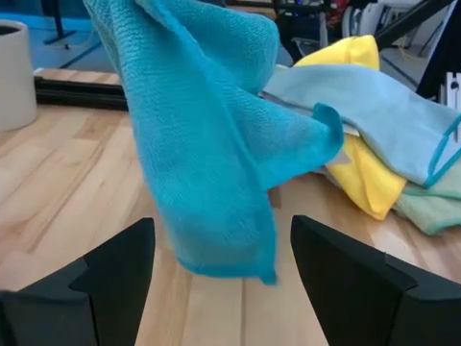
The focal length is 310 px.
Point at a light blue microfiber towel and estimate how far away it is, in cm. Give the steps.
Location: (406, 125)
Edges: (284, 71), (458, 157)
Size in the image = sqrt((458 - 284)^2 + (157 - 71)^2) = 194 px
Actual size: about 24.4 cm
Distance = focal length * actual size / size in the image = 310 * 24.4 / 194 = 39.0 cm
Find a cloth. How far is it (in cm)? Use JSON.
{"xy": [373, 185], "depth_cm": 35.3}
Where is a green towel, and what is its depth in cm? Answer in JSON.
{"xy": [457, 202], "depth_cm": 34.1}
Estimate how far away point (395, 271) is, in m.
0.065
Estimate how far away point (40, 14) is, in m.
4.264
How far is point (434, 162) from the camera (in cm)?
37.1
